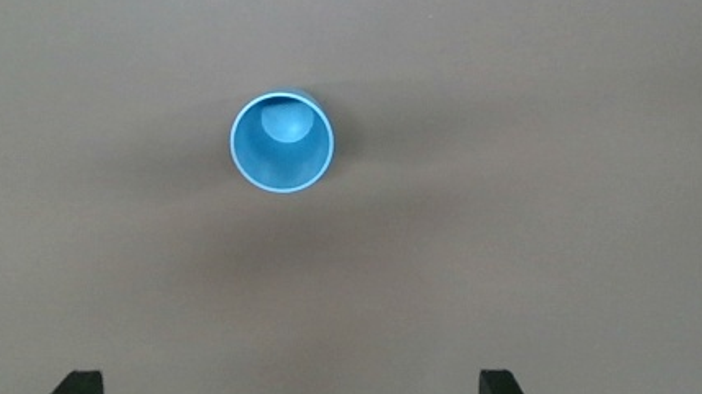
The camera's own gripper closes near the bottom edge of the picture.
1. For alignment with the blue cup, how should the TCP move sideways and vertically in the tool frame? Report lengths in centimeters.
left: 3.7cm, up: 2.7cm
2. The blue cup — depth? Report lengths in centimeters.
59.0cm
